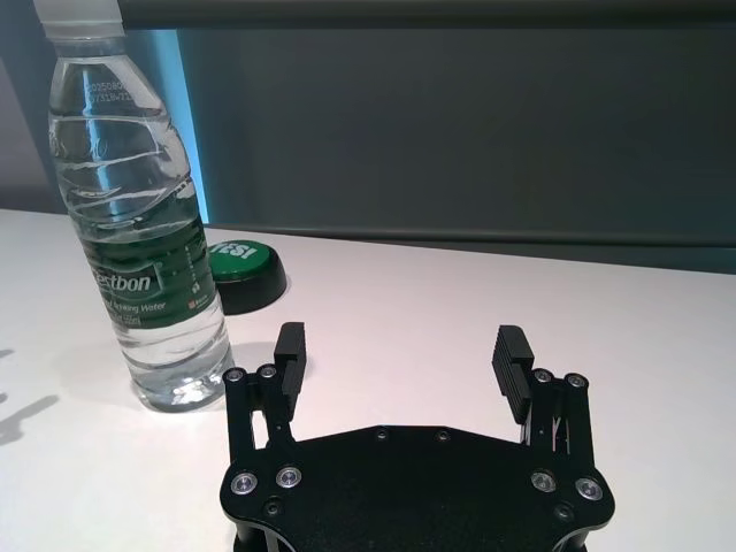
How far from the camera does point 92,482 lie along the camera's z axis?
0.804 feet

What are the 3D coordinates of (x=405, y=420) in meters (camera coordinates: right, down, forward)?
(0.022, 0.087, 0.283)

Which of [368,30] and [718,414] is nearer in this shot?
[718,414]

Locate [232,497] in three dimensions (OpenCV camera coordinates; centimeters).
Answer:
(-3.1, 4.8, 10.0)

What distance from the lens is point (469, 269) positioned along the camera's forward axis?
446 millimetres

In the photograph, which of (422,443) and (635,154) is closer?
(422,443)

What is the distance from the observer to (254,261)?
0.38m

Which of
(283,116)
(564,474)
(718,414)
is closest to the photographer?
(564,474)

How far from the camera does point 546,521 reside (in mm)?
95

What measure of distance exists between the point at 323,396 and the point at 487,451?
0.20 m

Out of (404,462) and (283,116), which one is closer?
(404,462)

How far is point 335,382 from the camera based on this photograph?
12.30 inches

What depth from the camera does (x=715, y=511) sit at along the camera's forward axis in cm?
23.0

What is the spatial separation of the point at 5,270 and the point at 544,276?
1.754ft

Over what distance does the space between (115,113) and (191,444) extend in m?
0.18

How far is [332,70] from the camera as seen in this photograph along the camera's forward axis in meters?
0.73

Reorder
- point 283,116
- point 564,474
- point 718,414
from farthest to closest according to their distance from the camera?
point 283,116
point 718,414
point 564,474

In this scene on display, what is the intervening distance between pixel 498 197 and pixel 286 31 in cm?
44.2

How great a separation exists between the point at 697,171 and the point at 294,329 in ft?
2.69

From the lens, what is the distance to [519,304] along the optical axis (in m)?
0.39

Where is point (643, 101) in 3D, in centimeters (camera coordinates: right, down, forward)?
(42.1, -27.7, 69.3)

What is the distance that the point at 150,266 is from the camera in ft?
0.77

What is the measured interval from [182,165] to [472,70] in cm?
58.3
